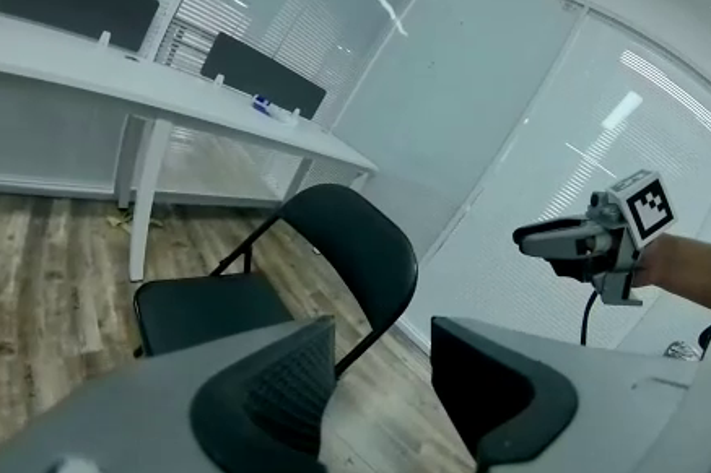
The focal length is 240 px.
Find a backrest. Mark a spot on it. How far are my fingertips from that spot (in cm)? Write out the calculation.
Where the fingertips would meet: pixel (395, 315), depth: about 11.0 cm
Backrest: pixel (362, 244), depth: about 58.8 cm
Forward = object depth - fingertip depth = 58.8 - 11.0 = 47.8 cm
Right of the fingertips: about -4.9 cm
Down from the fingertips: about 4.8 cm
Straight-line distance = sqrt(forward^2 + right^2 + down^2) = sqrt(47.8^2 + (-4.9)^2 + 4.8^2) = 48.3 cm
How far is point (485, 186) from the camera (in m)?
1.298
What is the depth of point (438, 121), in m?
1.440
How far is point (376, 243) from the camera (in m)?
0.582
